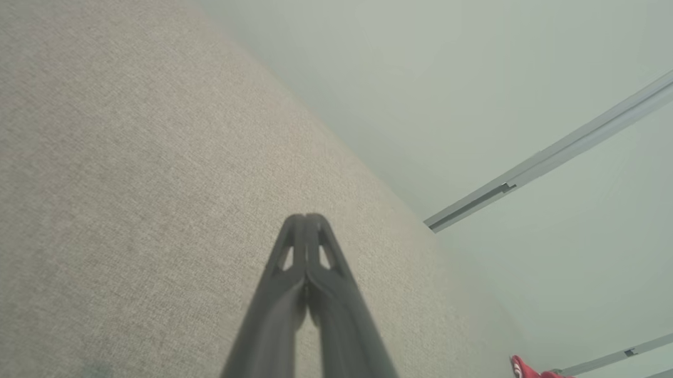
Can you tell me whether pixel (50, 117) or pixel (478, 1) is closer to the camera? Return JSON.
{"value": "pixel (50, 117)"}
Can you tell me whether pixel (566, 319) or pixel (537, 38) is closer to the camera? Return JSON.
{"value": "pixel (537, 38)"}
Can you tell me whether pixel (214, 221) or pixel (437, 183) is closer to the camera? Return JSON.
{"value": "pixel (214, 221)"}
